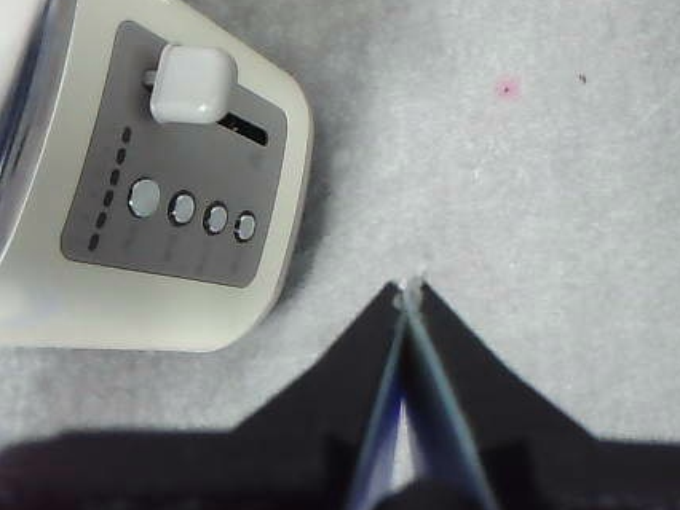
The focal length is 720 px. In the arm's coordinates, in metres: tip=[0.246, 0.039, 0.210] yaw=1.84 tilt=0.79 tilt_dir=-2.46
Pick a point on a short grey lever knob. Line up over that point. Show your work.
Short grey lever knob: pixel (193, 82)
Spot straight below the gripper: (590, 363)
Gap right in the image ≈ -0.099 m
Gap up in the image ≈ 0.081 m
Image right, in the arm's axes = (cos(yaw), sin(yaw)) = (cos(1.84), sin(1.84)) = (-0.266, 0.964)
Image up, in the arm's axes = (-sin(yaw), cos(yaw)) = (-0.964, -0.266)
Move = gap right × image right + gap up × image up = -0.099 × (-0.266, 0.964) + 0.081 × (-0.964, -0.266) = (-0.052, -0.117) m
New position = tip + move = (0.246, 0.039) + (-0.052, -0.117) = (0.194, -0.078) m
Length of the move = √((-0.052)² + (-0.117)²) = 0.128 m
Lined up before moving (within 0.02 m)? 0.128 ≥ 0.02, so no
